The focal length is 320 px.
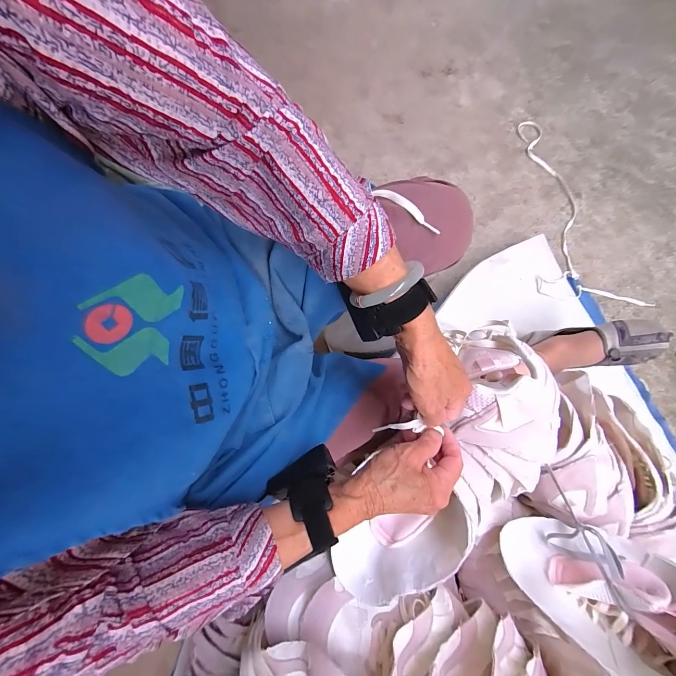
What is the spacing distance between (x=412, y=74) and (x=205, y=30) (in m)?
1.014

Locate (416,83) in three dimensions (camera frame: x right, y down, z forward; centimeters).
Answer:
(23.3, -75.2, 93.2)

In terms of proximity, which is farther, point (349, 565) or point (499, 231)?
point (499, 231)

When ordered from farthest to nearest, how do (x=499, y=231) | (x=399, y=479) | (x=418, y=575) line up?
(x=499, y=231)
(x=418, y=575)
(x=399, y=479)

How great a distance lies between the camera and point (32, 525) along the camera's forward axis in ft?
0.500

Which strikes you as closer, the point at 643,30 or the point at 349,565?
the point at 349,565

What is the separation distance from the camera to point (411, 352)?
267 mm

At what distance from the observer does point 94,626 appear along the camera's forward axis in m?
0.200

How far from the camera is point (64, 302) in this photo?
0.541 feet

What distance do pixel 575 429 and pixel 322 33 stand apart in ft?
4.537

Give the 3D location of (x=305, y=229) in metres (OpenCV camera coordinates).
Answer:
(-0.024, -0.080, 0.233)

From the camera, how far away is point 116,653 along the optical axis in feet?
0.673

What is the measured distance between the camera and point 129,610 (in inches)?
8.33

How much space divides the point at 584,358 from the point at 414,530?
460 mm

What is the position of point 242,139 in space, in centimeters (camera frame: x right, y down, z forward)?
(-5.8, -12.1, 19.3)

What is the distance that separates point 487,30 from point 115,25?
1.257 metres

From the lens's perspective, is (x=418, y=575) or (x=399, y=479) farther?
(x=418, y=575)

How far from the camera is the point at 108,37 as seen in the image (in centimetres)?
13.7

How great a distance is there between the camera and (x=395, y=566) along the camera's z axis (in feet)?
1.377

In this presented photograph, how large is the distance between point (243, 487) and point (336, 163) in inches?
12.24

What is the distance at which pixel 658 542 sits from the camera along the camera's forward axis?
1.605 feet

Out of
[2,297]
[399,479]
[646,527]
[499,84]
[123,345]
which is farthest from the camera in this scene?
[499,84]

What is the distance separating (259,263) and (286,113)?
17.6 cm
